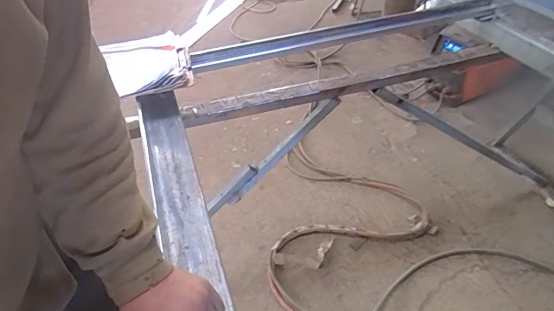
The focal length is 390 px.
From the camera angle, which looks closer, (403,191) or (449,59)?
(449,59)

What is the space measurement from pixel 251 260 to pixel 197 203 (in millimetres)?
863

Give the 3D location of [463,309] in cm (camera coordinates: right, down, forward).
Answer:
(59.8, 49.7, 128.7)

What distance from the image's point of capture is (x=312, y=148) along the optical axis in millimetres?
1946

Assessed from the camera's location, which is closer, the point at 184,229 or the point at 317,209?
the point at 184,229

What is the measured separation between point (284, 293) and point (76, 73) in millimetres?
1139

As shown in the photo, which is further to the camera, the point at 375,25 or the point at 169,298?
the point at 375,25

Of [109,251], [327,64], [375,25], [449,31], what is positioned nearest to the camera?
[109,251]

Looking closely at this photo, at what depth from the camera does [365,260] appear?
4.722ft

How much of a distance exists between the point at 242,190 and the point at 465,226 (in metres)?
0.968

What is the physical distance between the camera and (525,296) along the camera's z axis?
1338mm

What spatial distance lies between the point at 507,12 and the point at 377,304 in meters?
0.938

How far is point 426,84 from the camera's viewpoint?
2.129 meters

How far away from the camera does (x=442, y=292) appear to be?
4.403 feet

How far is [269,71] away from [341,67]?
17.88 inches

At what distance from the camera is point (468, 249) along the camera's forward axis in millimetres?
1454

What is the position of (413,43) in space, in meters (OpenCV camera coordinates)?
(0.846, -0.703, 2.503)

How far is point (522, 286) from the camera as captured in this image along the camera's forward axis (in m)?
1.361

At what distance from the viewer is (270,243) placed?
1475 mm

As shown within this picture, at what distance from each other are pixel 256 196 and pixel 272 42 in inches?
32.17

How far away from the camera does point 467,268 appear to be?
140.0 centimetres

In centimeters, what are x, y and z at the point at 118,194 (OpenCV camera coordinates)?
(-17.0, 4.2, 40.9)

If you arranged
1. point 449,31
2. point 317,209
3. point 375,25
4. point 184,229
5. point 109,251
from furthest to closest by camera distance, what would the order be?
point 449,31
point 317,209
point 375,25
point 184,229
point 109,251
